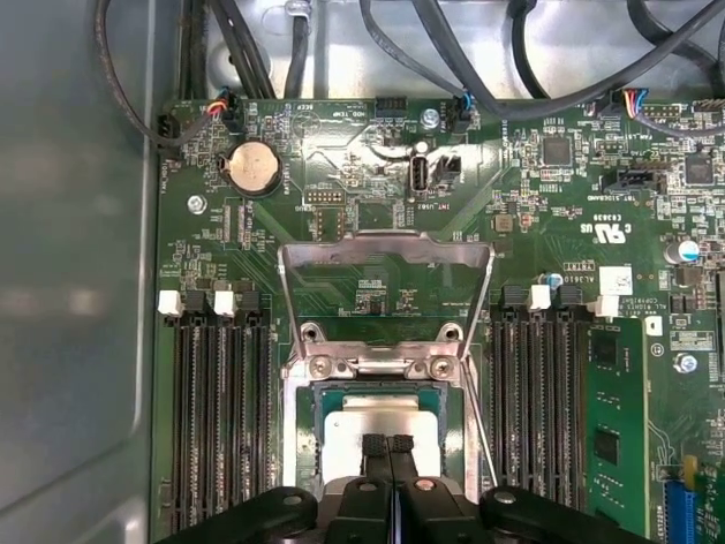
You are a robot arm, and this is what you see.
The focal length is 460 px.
Q1. Out of the spot at (286,523) and the spot at (96,379), which is closer in? Tell me briefly.
A1. Closer: the spot at (286,523)

Q2. Next, the distance between the spot at (352,451) and the spot at (597,301). Tell me briefly.
A2. roughly 10.4 centimetres

Q3. 40 centimetres — is the spot at (597,301) closer than that to the camera?
A3. yes

